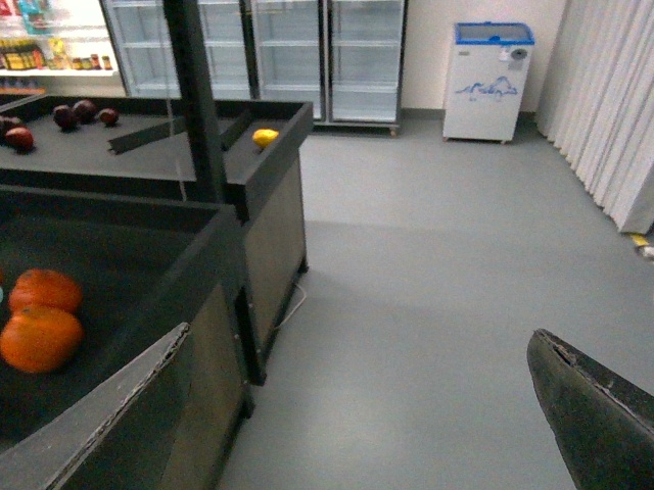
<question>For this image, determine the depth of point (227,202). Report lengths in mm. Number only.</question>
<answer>923</answer>
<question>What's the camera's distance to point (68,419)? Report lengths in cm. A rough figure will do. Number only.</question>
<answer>7</answer>
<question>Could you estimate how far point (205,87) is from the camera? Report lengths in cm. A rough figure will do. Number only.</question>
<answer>79</answer>
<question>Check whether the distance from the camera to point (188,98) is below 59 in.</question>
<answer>Yes.</answer>
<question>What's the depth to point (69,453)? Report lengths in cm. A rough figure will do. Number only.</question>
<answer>6</answer>
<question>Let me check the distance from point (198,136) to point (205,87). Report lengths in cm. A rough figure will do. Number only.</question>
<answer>10</answer>
